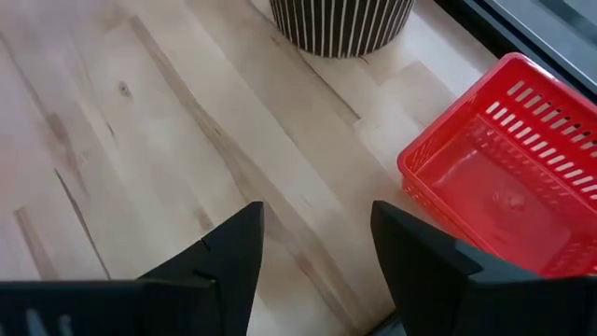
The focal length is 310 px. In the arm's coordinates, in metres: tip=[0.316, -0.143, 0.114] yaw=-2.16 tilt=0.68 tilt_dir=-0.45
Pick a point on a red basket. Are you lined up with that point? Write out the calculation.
Red basket: at (500, 173)
Going straight down, the gripper lands at: (328, 243)
Error right in the image: about 0.131 m
Error up in the image: about 0.051 m
Image right, in the arm's axes = (cos(yaw), sin(yaw)) = (cos(-2.16), sin(-2.16)) = (-0.556, -0.831)
Image up, in the arm's axes = (-sin(yaw), cos(yaw)) = (0.831, -0.556)
Move = error right * image right + error up * image up = 0.131 * (-0.556, -0.831) + 0.051 * (0.831, -0.556) = (-0.030, -0.137) m
Goal = tip + move = (0.316, -0.143) + (-0.030, -0.137) = (0.286, -0.280) m
Length of the move = sqrt((-0.030)^2 + (-0.137)^2) = 0.140 m
Lined up (within 0.02 m)? 0.140 >= 0.02, so no
